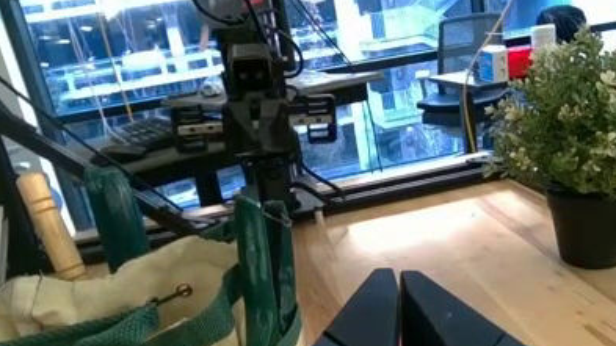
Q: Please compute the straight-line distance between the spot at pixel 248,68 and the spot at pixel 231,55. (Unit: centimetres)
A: 2.5 centimetres
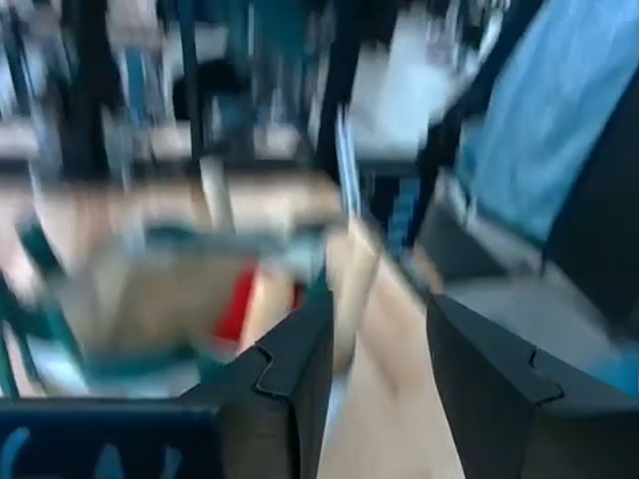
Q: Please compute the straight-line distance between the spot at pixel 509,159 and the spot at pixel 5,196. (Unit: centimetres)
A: 219.4 centimetres
